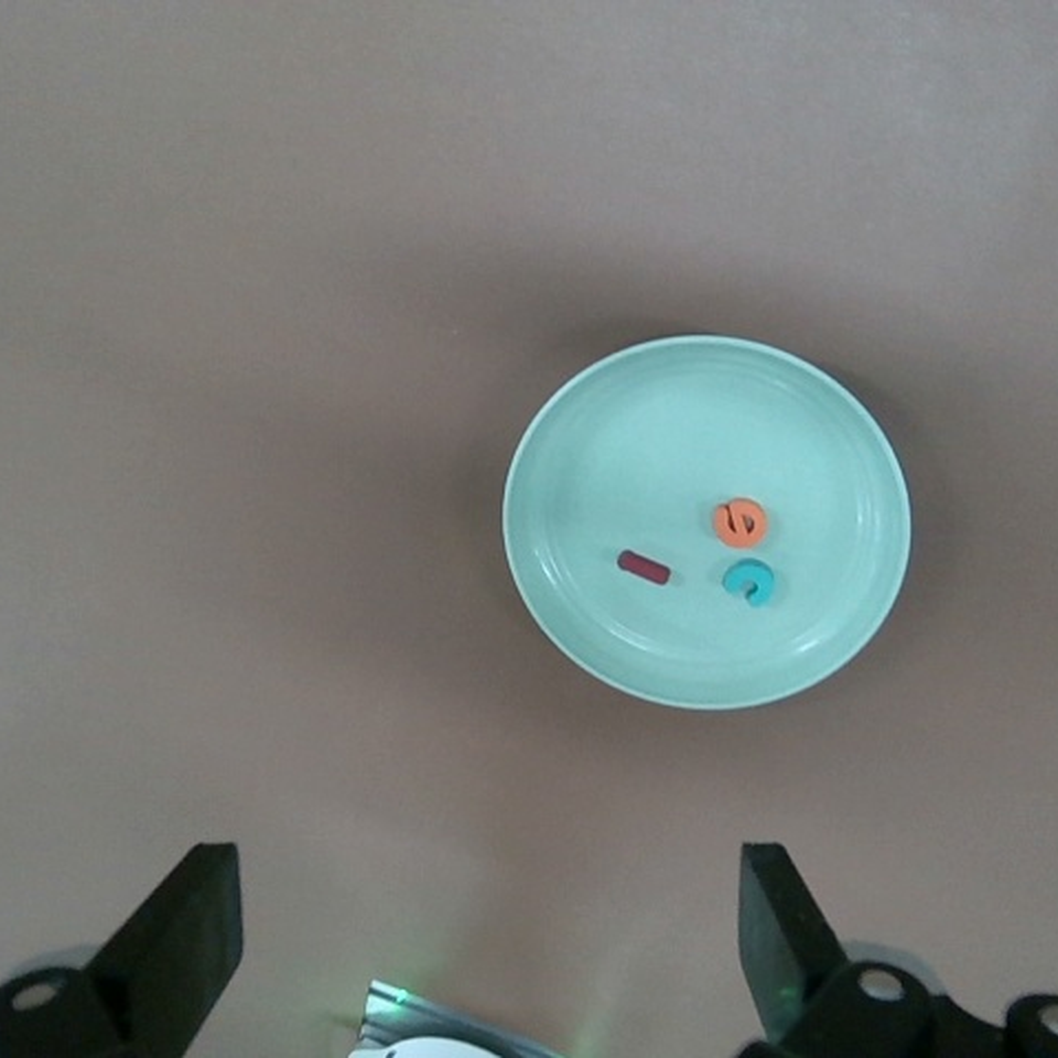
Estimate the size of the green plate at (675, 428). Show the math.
Physical size: about 19.5 cm
Edges: (503, 523), (909, 523)
Size in the image = 909 - 503 = 406 px
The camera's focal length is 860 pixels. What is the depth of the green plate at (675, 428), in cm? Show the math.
Distance from the camera = focal length * physical size / size in the image = 860 * 19.5 / 406 = 41.3 cm
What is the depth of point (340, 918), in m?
0.626
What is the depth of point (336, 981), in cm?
65.8
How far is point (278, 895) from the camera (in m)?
0.632
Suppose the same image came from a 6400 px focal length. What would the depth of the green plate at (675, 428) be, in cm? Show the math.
Distance from the camera = focal length * physical size / size in the image = 6400 * 19.5 / 406 = 307.4 cm
